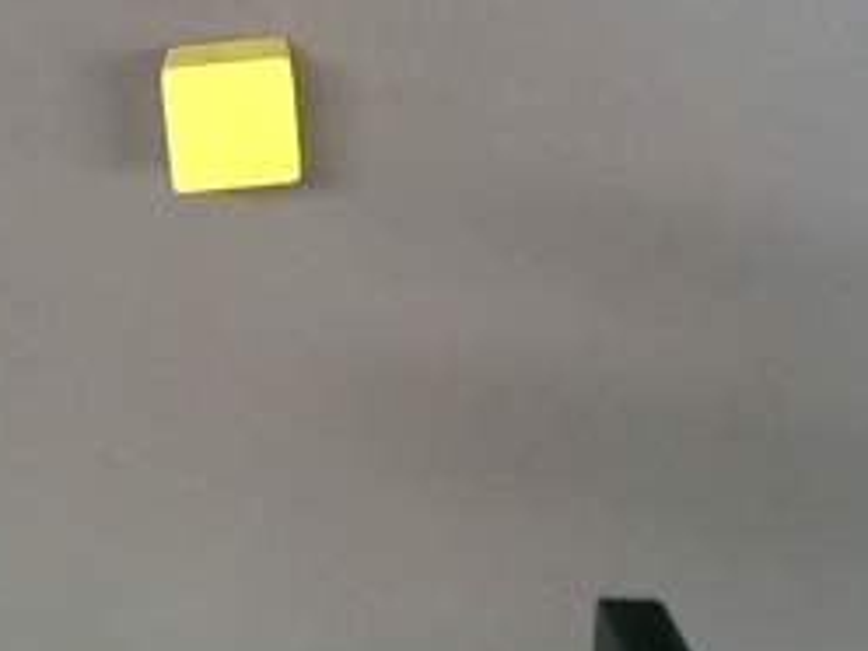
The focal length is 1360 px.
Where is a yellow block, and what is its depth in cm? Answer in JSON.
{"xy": [236, 113], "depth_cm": 51.7}
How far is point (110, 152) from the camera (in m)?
0.57
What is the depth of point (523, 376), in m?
0.59
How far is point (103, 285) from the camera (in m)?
0.58
